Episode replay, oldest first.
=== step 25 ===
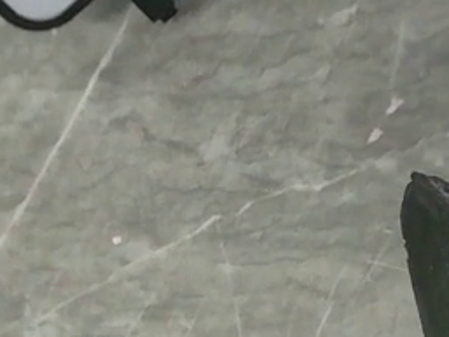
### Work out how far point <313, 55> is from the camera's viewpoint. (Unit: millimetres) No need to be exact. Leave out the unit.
320

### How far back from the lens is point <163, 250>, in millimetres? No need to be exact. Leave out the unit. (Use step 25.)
324

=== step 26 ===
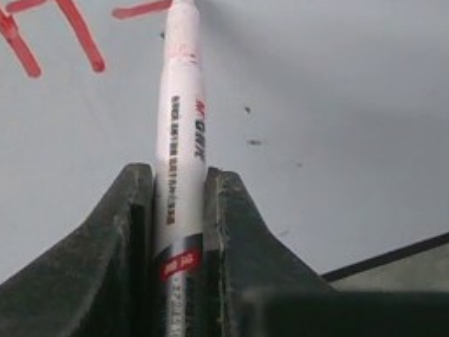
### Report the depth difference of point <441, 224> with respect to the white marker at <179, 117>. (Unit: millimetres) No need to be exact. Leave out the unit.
122

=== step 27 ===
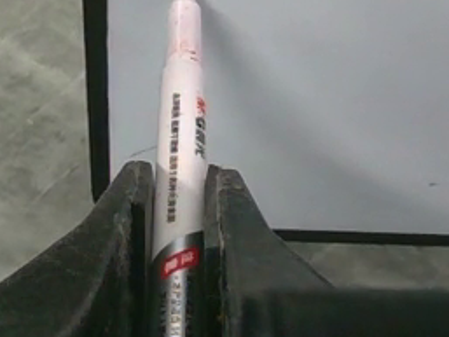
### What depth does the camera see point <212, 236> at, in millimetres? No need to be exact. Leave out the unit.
120

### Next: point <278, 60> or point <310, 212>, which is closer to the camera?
point <278, 60>

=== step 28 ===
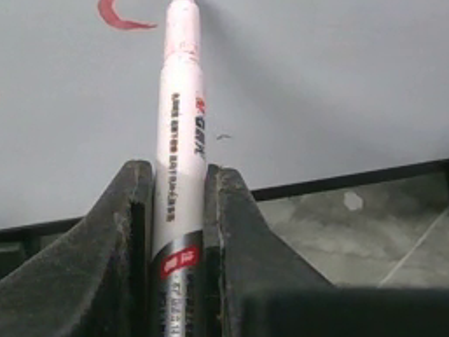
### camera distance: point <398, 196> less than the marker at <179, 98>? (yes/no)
no

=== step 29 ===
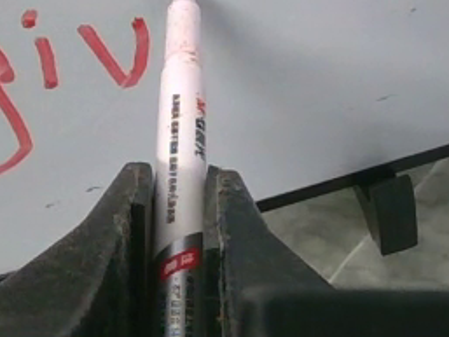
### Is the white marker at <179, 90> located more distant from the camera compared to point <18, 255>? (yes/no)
no

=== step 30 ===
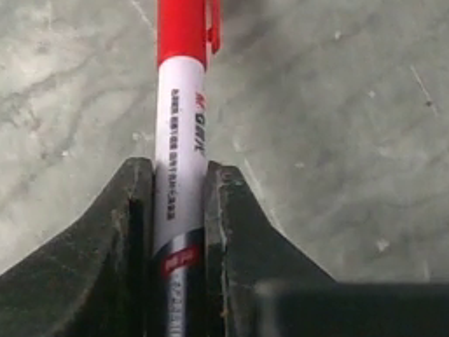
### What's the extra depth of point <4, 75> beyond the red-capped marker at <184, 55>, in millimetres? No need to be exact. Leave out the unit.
40

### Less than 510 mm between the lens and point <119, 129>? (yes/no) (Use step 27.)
yes

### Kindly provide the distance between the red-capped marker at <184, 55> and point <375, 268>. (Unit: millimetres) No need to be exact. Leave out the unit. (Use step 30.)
67

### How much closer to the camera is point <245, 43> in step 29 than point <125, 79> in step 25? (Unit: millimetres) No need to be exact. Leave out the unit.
144

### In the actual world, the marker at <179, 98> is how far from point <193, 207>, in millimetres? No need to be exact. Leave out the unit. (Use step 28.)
28

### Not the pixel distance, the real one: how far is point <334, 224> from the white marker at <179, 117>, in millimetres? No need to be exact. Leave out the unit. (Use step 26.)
121

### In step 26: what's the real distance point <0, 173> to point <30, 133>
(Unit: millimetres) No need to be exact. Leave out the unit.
17

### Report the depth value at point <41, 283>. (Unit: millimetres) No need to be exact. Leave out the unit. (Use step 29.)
95

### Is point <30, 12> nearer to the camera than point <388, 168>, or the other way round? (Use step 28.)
point <30, 12>

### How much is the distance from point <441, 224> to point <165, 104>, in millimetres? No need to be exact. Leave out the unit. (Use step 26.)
153

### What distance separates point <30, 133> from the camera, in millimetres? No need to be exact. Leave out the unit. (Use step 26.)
205

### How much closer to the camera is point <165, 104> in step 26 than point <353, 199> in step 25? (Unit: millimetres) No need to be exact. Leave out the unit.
148

